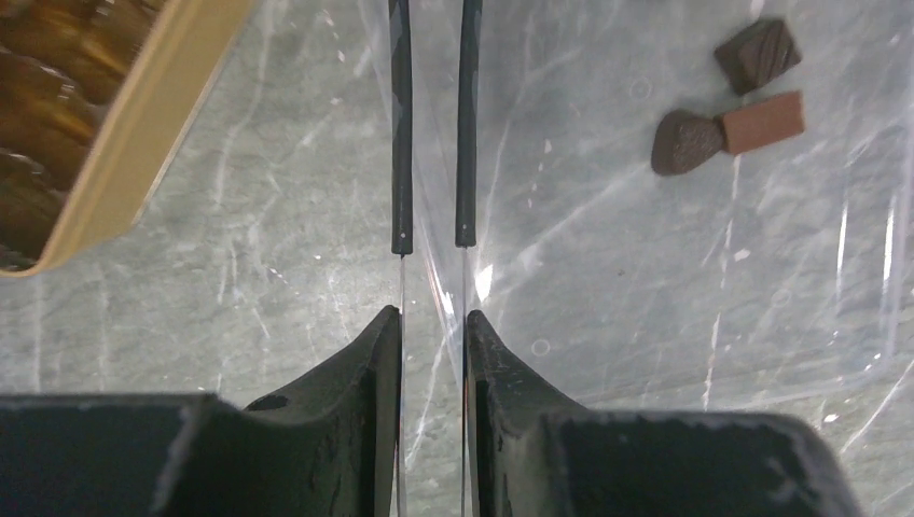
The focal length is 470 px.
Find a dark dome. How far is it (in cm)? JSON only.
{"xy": [686, 142], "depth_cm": 22.1}
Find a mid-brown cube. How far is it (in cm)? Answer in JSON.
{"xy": [762, 122], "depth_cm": 21.6}
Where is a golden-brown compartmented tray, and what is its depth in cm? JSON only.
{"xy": [119, 141], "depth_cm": 18.8}
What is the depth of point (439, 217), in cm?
25.1
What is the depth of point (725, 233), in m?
0.26
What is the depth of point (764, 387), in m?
0.29
